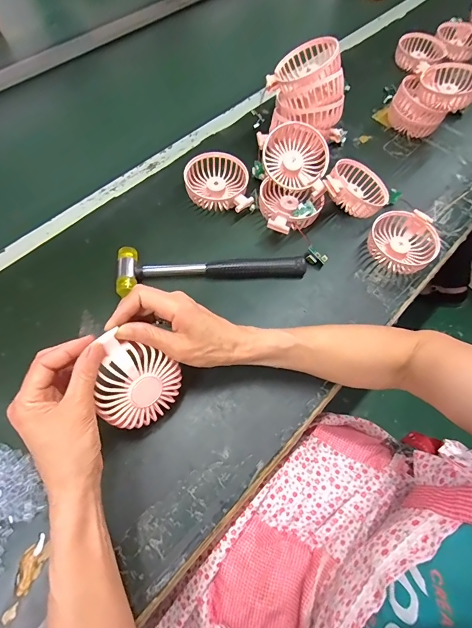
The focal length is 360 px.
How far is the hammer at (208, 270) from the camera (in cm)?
46.9
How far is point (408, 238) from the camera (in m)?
0.483
